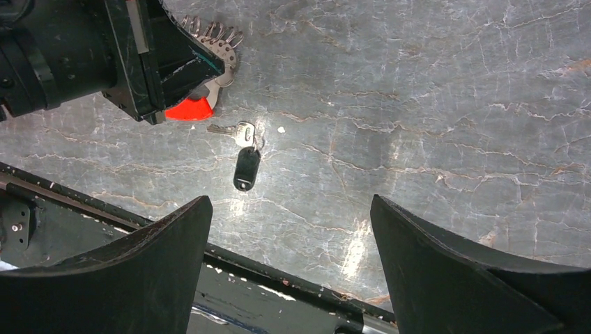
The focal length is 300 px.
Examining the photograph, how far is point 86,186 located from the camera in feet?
1.219

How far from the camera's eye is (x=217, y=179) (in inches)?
12.98

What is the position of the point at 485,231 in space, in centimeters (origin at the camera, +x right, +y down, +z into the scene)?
(18.0, 6.0, 28.0)

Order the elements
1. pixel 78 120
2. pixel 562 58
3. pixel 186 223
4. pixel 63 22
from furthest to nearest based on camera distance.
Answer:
1. pixel 78 120
2. pixel 562 58
3. pixel 63 22
4. pixel 186 223

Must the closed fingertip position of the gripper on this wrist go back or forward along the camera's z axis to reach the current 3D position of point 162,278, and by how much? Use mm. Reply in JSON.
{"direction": "back", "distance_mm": 55}

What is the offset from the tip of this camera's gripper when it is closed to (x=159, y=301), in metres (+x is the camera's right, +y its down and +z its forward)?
(-0.039, 0.024, -0.058)

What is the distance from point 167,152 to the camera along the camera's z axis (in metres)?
0.337

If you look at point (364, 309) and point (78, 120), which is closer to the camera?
point (364, 309)

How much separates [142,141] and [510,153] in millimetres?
373

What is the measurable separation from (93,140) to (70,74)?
23.3 cm

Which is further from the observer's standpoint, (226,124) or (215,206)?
(215,206)

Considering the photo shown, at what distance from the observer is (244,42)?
29.6 cm

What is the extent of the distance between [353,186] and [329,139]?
2.06 inches

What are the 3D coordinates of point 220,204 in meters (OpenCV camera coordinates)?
(-0.082, 0.042, 0.335)

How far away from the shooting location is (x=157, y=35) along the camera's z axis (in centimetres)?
19.9

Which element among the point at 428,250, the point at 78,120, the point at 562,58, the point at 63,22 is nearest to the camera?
the point at 428,250

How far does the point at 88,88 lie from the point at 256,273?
0.254m

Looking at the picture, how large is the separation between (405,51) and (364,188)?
132mm

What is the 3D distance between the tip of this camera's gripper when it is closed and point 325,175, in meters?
0.158

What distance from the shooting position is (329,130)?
11.57 inches

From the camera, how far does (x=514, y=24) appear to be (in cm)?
24.6

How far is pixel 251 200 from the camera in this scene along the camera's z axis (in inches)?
12.82

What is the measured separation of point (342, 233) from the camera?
12.23 inches

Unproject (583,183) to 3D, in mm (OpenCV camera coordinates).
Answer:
(249, 13, 256)

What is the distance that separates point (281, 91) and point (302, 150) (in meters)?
0.062

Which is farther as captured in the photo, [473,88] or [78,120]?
[78,120]

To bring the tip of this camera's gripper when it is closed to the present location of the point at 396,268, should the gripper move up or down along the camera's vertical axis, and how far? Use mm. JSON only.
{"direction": "down", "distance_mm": 21}
